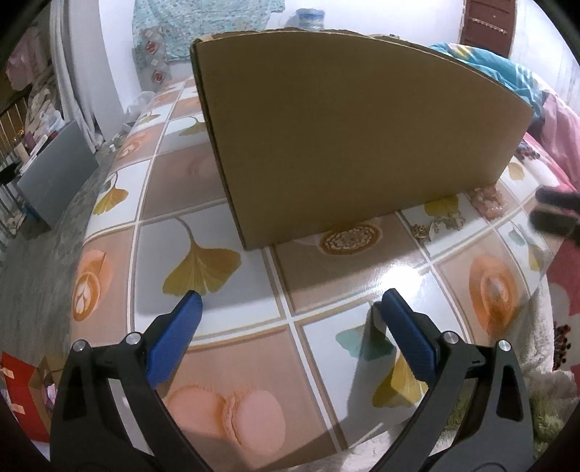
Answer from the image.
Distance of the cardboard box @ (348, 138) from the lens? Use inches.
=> 4.0
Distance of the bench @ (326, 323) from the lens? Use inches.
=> 4.3
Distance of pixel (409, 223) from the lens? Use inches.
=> 5.9
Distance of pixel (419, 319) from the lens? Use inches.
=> 3.0
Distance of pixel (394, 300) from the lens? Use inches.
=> 3.8
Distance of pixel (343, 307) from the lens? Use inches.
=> 4.5
